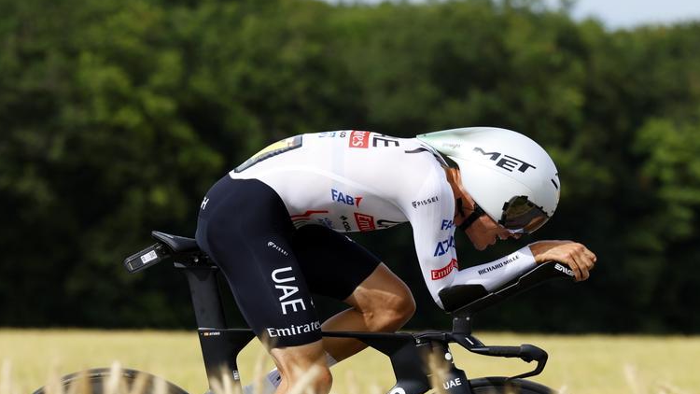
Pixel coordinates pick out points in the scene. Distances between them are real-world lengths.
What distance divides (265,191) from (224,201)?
0.20 m

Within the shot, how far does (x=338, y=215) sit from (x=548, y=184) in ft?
3.08

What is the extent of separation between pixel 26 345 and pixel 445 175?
30962 millimetres

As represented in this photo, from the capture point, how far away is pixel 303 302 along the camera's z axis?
10716 mm

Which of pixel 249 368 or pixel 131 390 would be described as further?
pixel 249 368

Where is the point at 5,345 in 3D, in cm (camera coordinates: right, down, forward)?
(-527, 227, 4067)

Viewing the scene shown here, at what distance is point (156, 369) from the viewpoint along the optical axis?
3105 cm

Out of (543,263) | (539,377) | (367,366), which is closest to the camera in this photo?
(543,263)

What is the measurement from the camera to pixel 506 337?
49.5 m

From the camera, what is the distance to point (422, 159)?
34.4 ft

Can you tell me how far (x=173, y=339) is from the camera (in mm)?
47155

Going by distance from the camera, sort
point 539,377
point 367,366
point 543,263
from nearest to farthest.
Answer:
point 543,263, point 539,377, point 367,366

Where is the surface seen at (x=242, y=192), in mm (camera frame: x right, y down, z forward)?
(-444, -17, 10966)

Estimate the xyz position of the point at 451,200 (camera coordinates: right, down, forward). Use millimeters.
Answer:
(395, 13, 10394)

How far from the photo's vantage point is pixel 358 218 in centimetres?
1097

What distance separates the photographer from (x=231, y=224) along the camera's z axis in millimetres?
10848

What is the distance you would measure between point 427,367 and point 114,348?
2973cm

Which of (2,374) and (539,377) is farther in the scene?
(539,377)

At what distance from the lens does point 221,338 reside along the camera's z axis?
1124 cm

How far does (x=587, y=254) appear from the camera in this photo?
34.0ft

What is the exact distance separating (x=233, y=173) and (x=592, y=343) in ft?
127

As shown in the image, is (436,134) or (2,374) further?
(436,134)

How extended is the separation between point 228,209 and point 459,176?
97 centimetres
